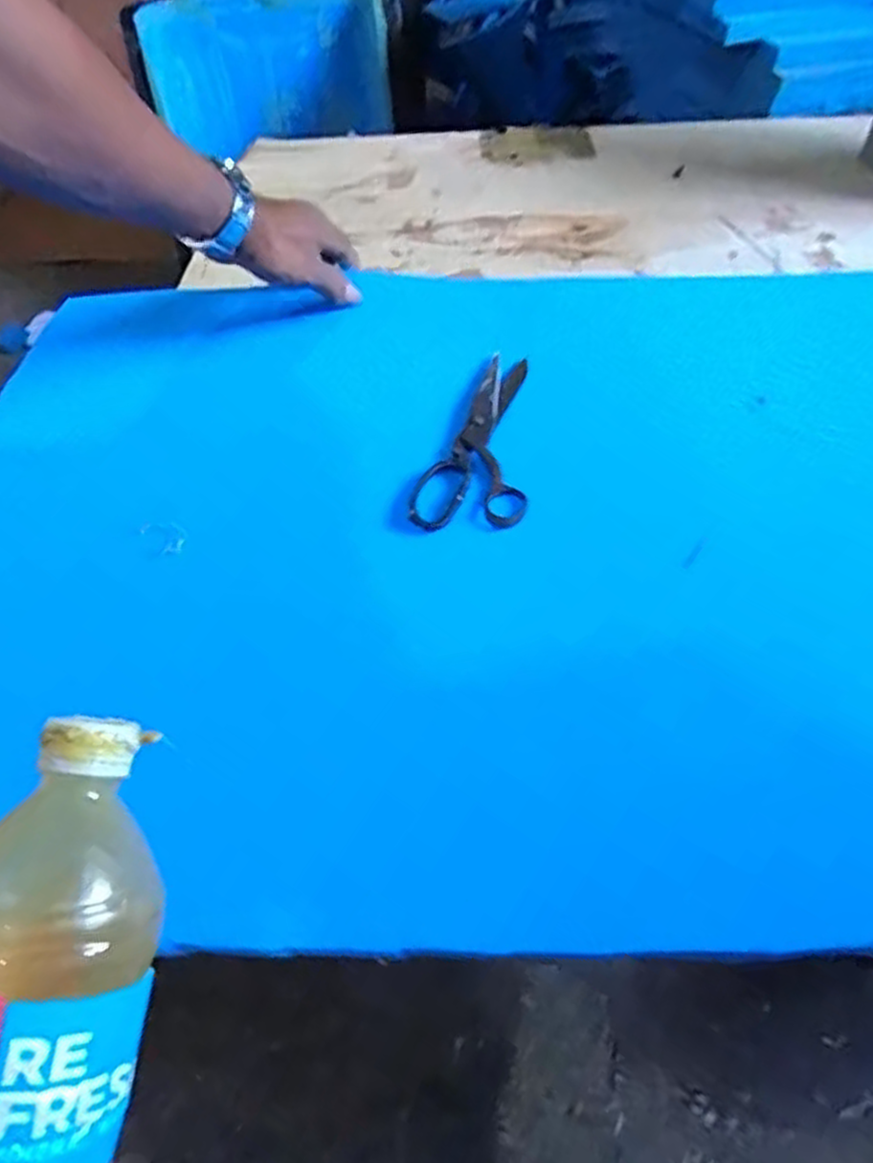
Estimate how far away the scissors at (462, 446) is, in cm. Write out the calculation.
Opposite edges: (495, 356), (495, 529)
Actual span across the view ≈ 12.4 cm
Span in pixels = 529 - 356 = 173 px
Focal length ≈ 760 px
Depth = focal length · actual span / span in pixels = 760 · 12.4 / 173 = 54.5 cm
